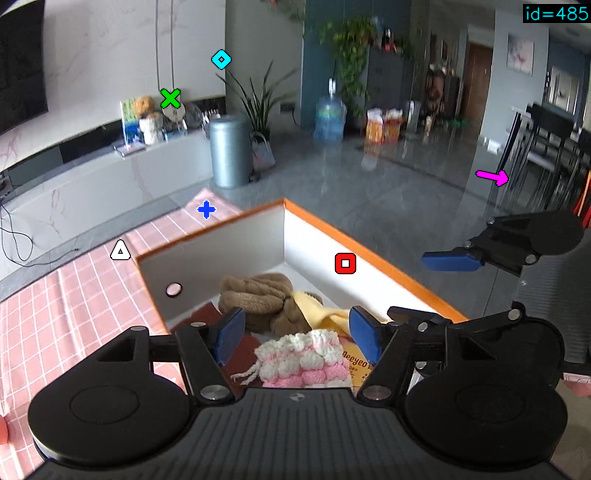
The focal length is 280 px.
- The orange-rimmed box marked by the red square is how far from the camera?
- 33 cm.
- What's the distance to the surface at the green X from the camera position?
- 139 cm.
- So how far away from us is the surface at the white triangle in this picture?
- 44 cm.
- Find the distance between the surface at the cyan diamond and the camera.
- 150 cm.
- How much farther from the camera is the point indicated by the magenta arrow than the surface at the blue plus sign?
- 153 cm.
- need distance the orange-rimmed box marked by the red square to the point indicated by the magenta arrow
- 274 cm.
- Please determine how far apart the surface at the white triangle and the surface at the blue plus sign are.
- 20 cm.
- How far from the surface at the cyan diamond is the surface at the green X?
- 46 cm.
